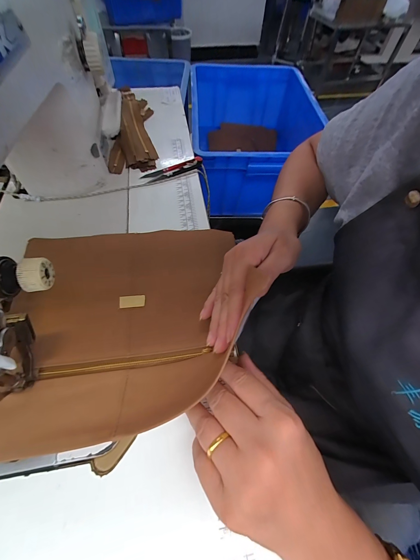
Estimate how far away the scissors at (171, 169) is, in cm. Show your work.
Edges: (141, 179), (201, 158)
Actual size across the line of sight ≈ 10.5 cm
Apparent size = √((201 - 141)² + (179 - 158)²) = 64 px
Focal length ≈ 240 px
Distance from the camera = focal length · actual size / apparent size = 240 · 10.5 / 64 = 39.4 cm
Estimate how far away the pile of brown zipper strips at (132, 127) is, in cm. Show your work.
Edges: (129, 89), (113, 173)
Actual size across the line of sight ≈ 16.5 cm
Apparent size = √((129 - 113)² + (173 - 89)²) = 86 px
Distance from the camera = focal length · actual size / apparent size = 240 · 16.5 / 86 = 46.0 cm
